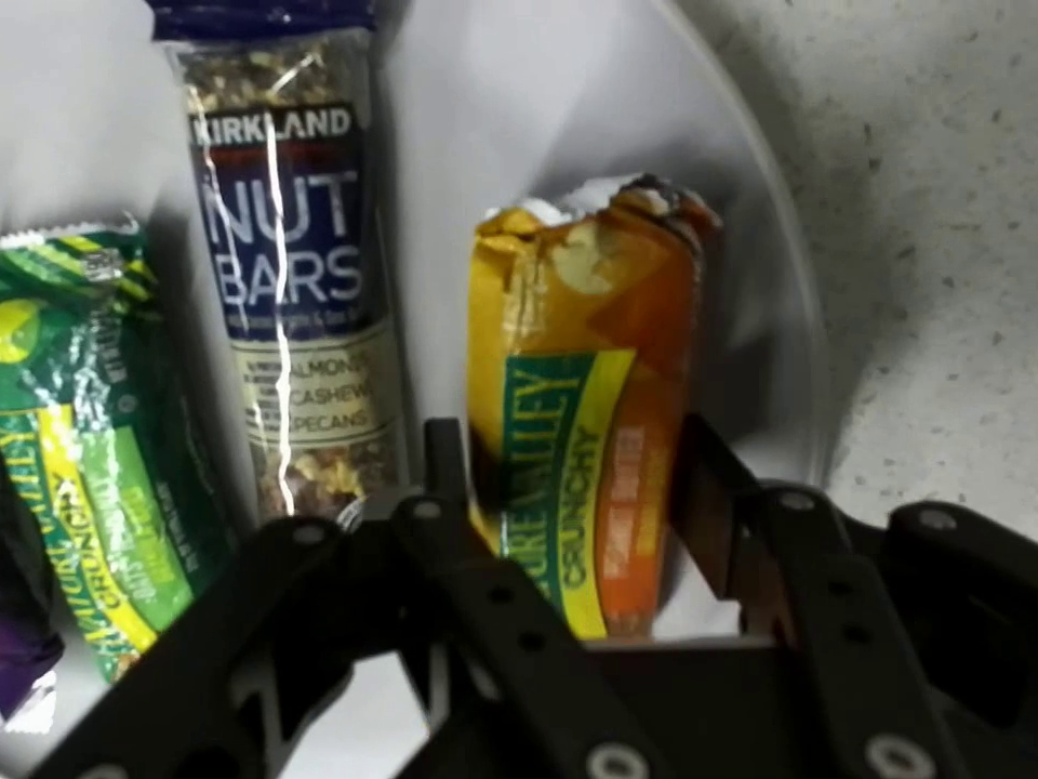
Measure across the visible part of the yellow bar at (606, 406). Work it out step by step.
Actual size ≈ 4.0 cm
Opposite edges: (467, 385), (683, 418)
Size in the image = sqrt((683 - 467)^2 + (418 - 385)^2) = 219 px
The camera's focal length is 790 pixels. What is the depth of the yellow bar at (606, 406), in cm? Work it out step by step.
Distance = focal length * actual size / size in the image = 790 * 4.0 / 219 = 14.4 cm
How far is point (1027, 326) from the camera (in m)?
0.164
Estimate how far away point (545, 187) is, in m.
0.163
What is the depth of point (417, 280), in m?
0.174
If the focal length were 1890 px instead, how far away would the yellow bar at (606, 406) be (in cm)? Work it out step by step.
Distance = focal length * actual size / size in the image = 1890 * 4.0 / 219 = 34.5 cm
